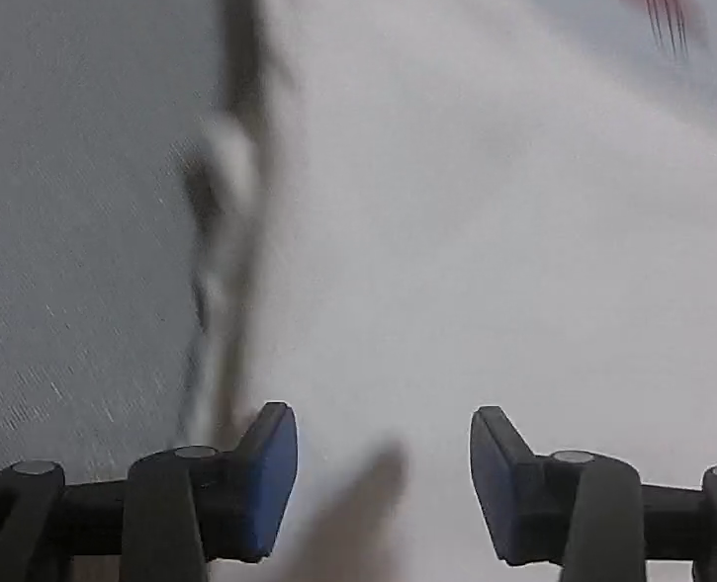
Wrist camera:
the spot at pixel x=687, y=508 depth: 9.2 centimetres.
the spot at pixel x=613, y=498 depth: 9.1 centimetres.
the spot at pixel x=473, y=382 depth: 25.4 centimetres.
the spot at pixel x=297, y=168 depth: 24.9 centimetres.
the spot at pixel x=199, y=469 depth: 10.1 centimetres.
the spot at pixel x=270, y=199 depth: 24.2 centimetres.
